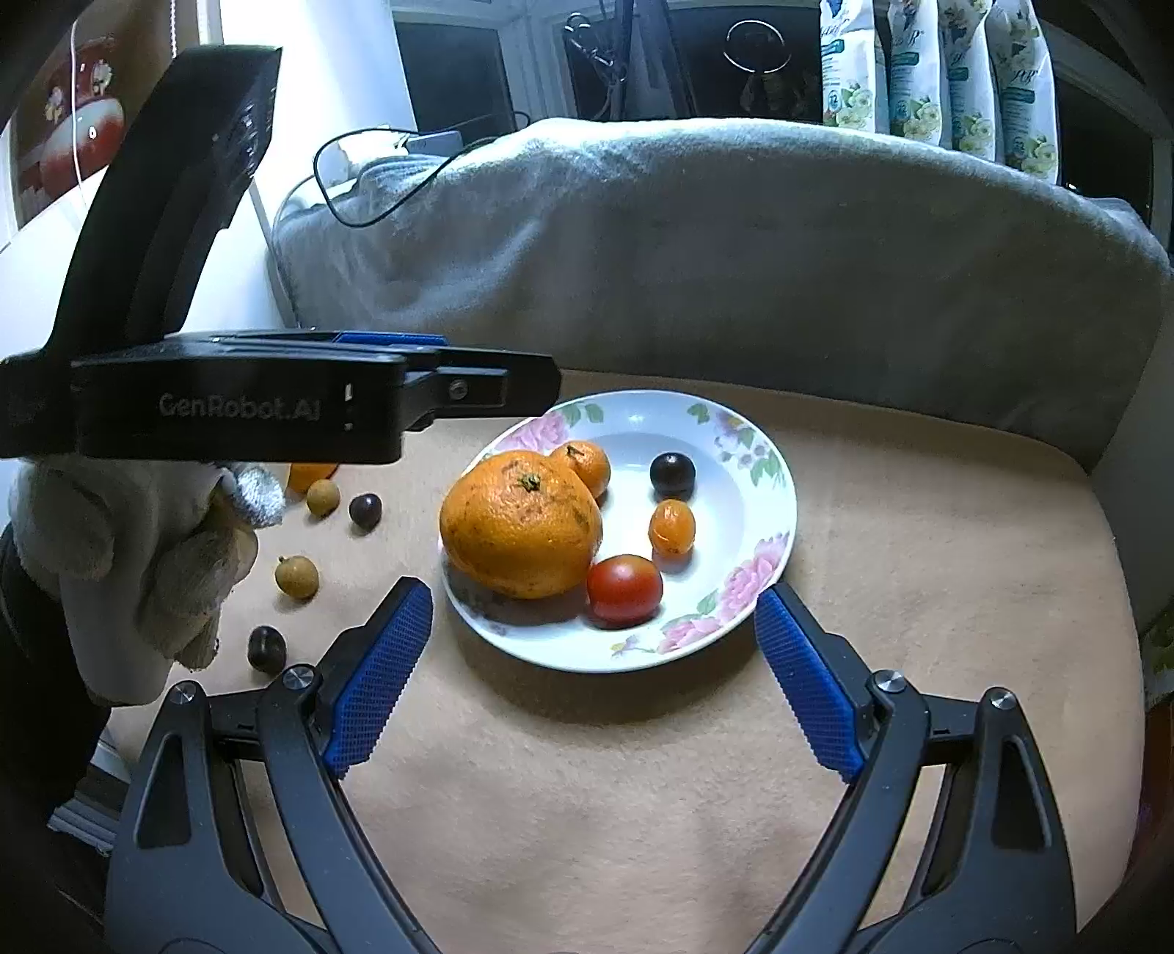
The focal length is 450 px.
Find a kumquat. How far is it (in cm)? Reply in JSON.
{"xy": [672, 527], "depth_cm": 20.9}
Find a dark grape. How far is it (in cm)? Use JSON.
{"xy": [673, 474], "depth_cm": 23.7}
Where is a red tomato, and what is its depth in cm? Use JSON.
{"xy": [624, 589], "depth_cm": 18.2}
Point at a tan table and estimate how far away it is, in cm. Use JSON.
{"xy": [624, 771], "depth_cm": 14.6}
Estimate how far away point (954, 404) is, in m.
0.224
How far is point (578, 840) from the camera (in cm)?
12.5
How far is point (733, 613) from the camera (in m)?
0.162
